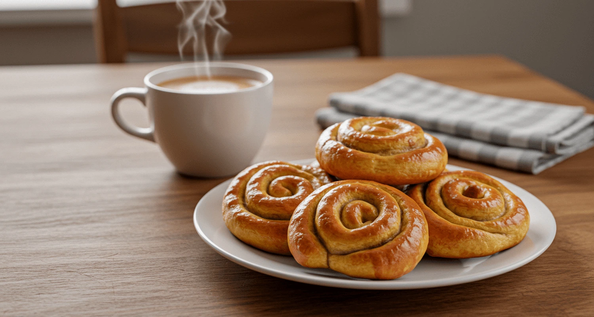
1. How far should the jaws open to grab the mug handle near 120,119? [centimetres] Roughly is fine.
3
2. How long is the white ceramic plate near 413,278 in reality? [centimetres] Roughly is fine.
21
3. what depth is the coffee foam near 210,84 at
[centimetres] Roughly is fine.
71
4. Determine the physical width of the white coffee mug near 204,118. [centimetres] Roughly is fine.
9
